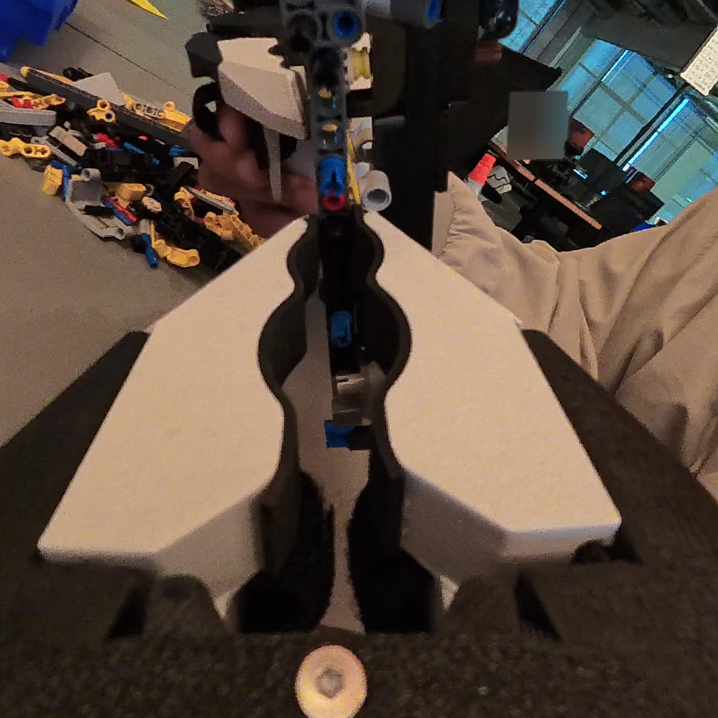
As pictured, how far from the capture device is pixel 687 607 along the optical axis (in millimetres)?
64

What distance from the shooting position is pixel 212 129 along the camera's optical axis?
0.831 ft

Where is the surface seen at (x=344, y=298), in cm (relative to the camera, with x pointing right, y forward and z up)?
(-0.4, 13.7, 1.6)

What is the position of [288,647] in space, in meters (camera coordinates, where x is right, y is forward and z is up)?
(-0.006, 0.057, -0.024)

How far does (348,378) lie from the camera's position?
0.466 ft

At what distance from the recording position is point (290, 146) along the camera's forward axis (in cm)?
24.1

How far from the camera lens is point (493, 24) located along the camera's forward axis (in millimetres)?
117

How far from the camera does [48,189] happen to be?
32.0 cm

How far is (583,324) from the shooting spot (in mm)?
471

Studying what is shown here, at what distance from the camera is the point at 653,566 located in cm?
6.8

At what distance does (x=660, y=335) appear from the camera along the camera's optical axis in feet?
1.47
